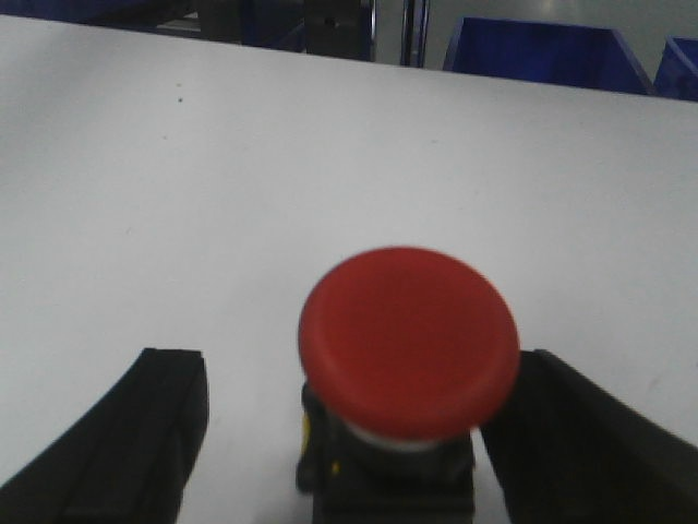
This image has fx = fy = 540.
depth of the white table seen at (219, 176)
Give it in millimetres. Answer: It's about 226 mm away.
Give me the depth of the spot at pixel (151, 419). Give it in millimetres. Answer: 87 mm from the camera.
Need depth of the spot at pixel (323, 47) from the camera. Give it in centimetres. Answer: Its depth is about 46.1 cm.
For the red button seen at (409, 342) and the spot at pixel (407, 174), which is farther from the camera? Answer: The spot at pixel (407, 174) is the more distant one.
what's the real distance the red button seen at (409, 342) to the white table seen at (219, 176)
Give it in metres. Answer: Around 0.164 m, point to point.
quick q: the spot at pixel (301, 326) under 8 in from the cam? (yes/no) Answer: Yes.
